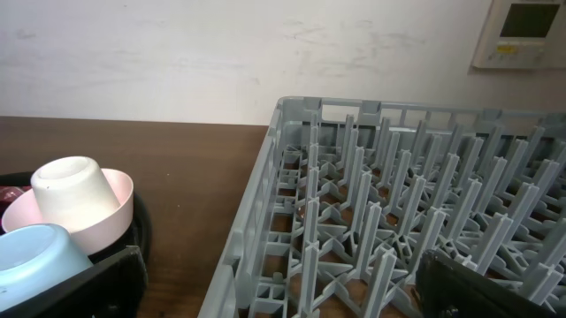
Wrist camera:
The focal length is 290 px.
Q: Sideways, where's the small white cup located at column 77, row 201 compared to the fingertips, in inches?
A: Best guess: 8.4 in left.
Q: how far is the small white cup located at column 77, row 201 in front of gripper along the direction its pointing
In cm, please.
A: That'd be 17.7 cm.
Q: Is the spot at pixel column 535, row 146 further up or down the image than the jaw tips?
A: The spot at pixel column 535, row 146 is further up in the image.
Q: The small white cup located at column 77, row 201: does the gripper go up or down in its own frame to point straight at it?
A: It's down in the gripper's frame.
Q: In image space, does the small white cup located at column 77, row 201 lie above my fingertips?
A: Yes.
